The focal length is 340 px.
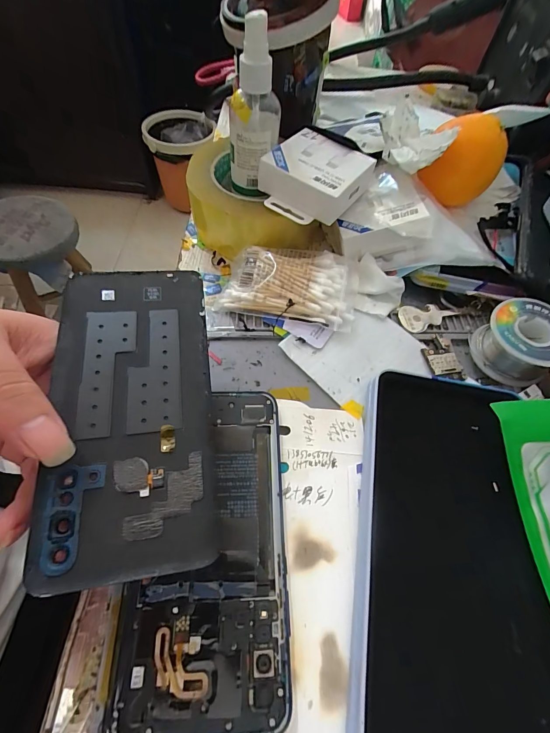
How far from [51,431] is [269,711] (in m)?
0.148

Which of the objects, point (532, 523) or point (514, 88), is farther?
point (514, 88)

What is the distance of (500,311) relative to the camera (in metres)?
0.230

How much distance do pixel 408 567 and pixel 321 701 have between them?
0.245 feet

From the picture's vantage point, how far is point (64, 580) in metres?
0.126

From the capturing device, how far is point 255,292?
10.05 inches

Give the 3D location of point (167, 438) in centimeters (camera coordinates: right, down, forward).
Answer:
(-5.0, 3.4, 15.7)

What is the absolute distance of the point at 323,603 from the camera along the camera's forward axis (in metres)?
0.168

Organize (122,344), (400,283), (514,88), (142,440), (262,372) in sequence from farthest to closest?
(514,88), (400,283), (262,372), (122,344), (142,440)

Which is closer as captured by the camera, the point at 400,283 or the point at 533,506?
the point at 533,506

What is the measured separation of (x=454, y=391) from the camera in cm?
21.8

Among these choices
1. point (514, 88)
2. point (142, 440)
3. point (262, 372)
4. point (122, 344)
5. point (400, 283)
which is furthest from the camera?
point (514, 88)

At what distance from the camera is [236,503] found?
0.181 metres

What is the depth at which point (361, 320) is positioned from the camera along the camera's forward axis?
259 mm

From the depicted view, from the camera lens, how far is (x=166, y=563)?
0.437 ft

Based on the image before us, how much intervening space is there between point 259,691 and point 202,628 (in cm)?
3.4

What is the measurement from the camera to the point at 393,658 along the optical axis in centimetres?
16.0

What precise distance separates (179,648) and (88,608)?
0.056 meters

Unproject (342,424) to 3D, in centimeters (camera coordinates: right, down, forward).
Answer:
(4.3, 3.7, 21.6)

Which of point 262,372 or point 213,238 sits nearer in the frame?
point 262,372

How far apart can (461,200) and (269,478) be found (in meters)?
0.301

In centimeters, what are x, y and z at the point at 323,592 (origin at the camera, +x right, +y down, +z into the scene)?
(2.5, 11.5, 17.1)

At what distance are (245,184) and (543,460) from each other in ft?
0.945
